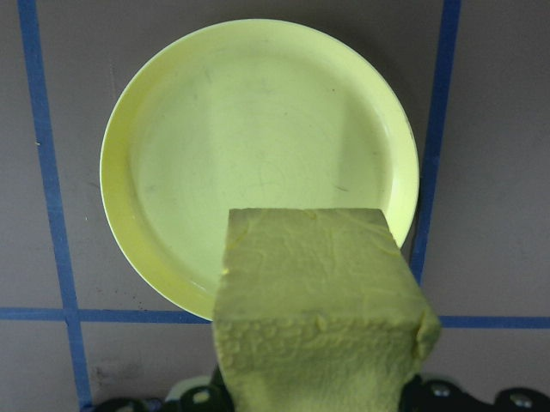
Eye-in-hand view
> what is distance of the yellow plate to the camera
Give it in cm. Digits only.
23
